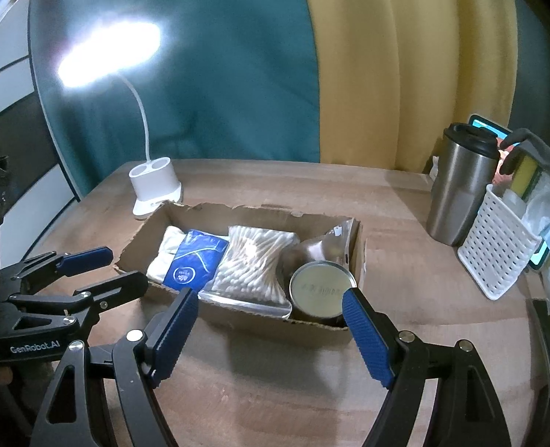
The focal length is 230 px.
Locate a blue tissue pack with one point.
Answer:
[196,260]

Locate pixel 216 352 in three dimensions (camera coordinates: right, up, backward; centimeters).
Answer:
(-5.8, -12.8, -19.5)

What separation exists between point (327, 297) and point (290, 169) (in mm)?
340

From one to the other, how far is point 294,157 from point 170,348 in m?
0.46

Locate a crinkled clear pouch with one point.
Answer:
[317, 249]

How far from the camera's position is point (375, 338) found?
74mm

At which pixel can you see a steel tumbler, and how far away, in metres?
(461, 186), 0.207 metres

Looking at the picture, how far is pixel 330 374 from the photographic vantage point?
0.17m

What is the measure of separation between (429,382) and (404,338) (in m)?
0.17

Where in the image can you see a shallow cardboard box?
(233, 321)

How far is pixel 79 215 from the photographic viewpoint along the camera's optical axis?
411mm

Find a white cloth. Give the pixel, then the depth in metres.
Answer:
(165, 253), 0.254 metres

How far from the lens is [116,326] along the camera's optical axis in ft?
0.69

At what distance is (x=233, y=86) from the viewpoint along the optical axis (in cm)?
38.4

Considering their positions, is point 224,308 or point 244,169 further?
point 244,169

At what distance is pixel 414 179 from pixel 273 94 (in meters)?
0.33

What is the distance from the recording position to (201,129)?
18.74 inches

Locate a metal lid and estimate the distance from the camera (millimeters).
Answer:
(319,289), 172 millimeters

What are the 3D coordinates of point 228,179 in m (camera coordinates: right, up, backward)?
(-0.093, 0.088, -0.446)

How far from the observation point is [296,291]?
0.566 feet

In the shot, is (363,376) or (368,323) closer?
(368,323)

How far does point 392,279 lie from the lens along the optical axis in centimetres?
24.0

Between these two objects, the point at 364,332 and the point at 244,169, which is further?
the point at 244,169
